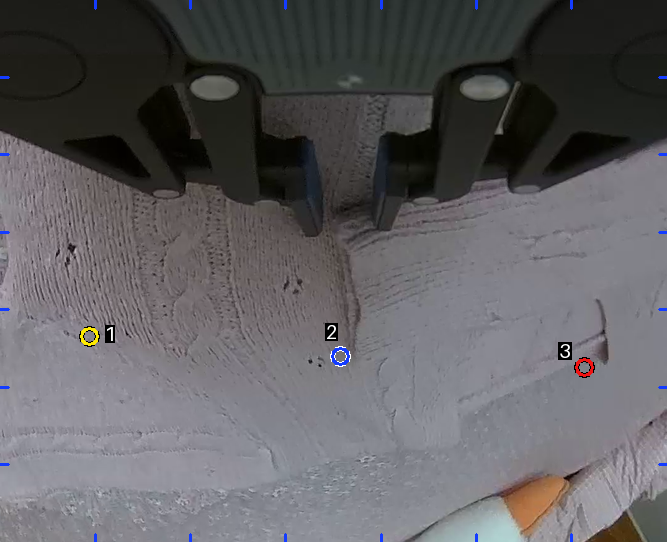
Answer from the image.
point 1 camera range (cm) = 15.0
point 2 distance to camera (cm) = 21.3
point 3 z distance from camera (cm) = 36.9
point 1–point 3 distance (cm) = 39.0
